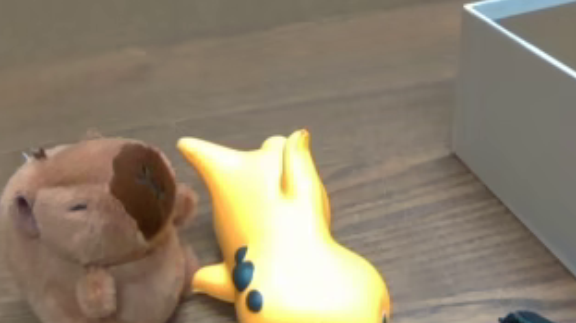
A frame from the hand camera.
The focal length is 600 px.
[INFO] point-to-point distance the spot at column 252, row 220–the spot at column 318, row 322 (inches): 2
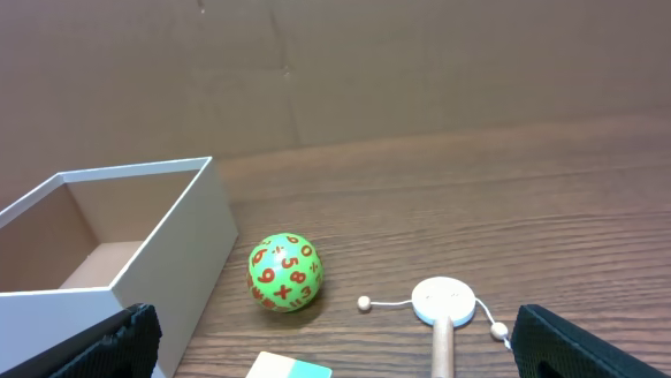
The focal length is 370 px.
[INFO] point-to-point distance the spot at column 174, row 221–the spot at column 536, row 211 (inches): 14
